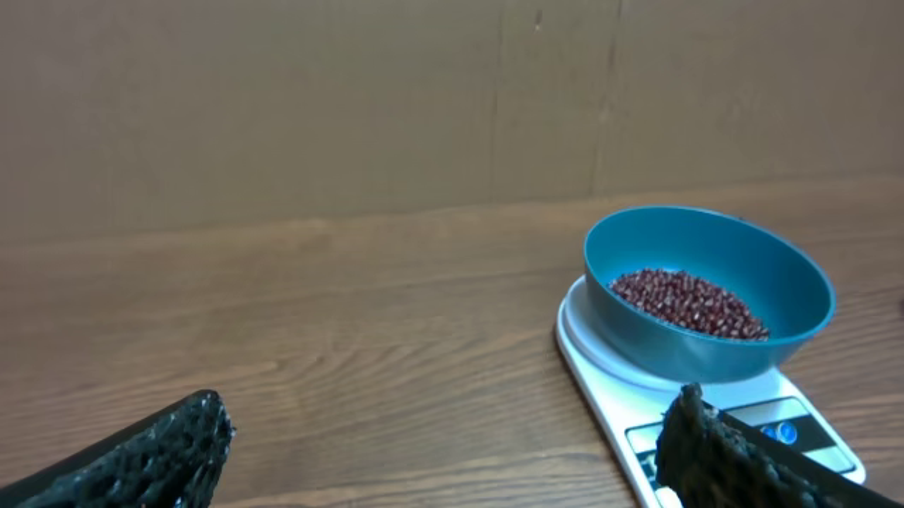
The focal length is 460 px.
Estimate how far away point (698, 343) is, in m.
0.282
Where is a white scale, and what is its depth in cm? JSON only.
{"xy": [608, 374], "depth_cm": 35.1}
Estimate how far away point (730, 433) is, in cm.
7.7
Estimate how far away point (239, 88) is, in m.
0.505
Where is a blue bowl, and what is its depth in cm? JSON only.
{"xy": [678, 349], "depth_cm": 29.3}
